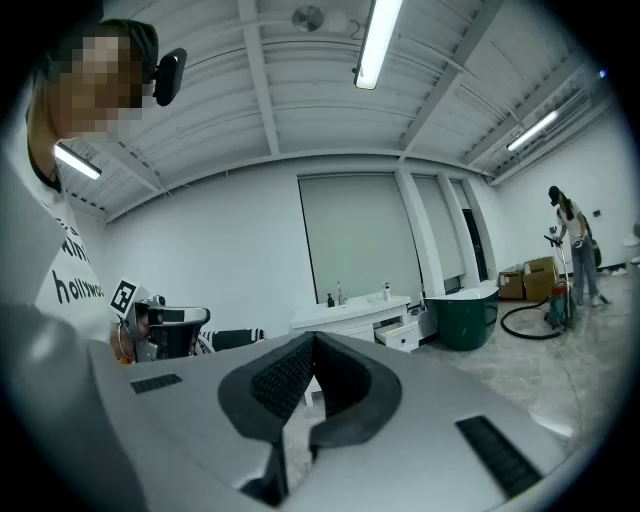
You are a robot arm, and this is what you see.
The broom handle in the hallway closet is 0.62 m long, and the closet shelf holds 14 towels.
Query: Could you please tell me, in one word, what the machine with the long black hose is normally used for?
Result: Cleaning
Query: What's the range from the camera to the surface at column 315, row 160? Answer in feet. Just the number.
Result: 6.8
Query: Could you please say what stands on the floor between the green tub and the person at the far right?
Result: Brown cardboard boxes
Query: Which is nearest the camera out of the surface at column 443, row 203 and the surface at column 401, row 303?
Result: surface at column 401, row 303
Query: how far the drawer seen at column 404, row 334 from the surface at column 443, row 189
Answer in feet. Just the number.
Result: 9.6
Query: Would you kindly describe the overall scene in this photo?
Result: A wide fisheye view shows a bright room with white walls, a white beamed ceiling and a grey floor, with a gripper's dark jaws in the foreground. There is a white vanity in front of a large covered window and a green tub to its right. One person is close to the camera on the left, and another stands at the far right.
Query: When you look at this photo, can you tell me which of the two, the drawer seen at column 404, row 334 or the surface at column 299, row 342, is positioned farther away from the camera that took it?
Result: drawer seen at column 404, row 334
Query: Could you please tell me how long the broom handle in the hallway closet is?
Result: 0.62 m
